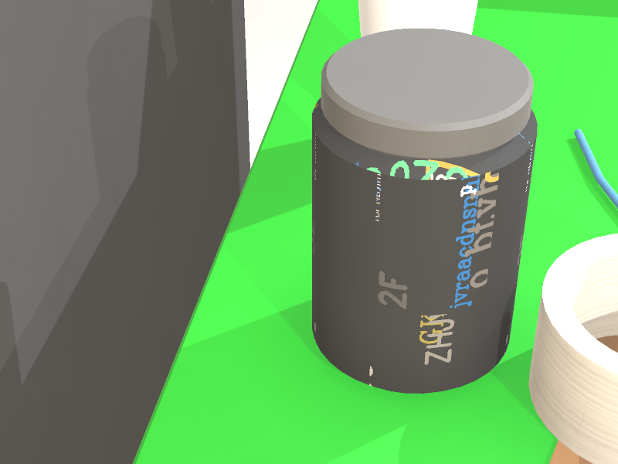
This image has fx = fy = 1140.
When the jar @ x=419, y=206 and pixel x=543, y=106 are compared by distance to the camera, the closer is the jar @ x=419, y=206.
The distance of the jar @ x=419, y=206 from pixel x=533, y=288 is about 0.14 meters.
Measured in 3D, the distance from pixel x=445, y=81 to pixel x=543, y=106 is 0.26 meters.
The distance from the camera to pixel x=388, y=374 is 0.46 meters.
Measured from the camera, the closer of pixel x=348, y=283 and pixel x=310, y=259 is pixel x=348, y=283.
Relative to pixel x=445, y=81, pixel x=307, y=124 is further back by 0.23 meters.
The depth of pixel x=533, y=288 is 0.53 meters.
